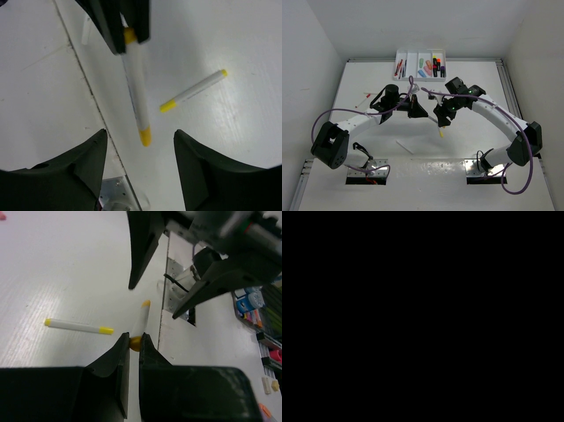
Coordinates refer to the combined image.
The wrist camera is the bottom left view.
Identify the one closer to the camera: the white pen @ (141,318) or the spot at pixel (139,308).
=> The white pen @ (141,318)
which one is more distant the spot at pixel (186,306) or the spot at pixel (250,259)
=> The spot at pixel (186,306)
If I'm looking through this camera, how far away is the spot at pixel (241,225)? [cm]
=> 10.3 cm
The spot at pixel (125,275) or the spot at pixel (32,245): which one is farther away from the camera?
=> The spot at pixel (125,275)
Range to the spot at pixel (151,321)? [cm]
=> 42.3 cm
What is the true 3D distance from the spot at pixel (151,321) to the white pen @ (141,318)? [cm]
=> 25.9 cm
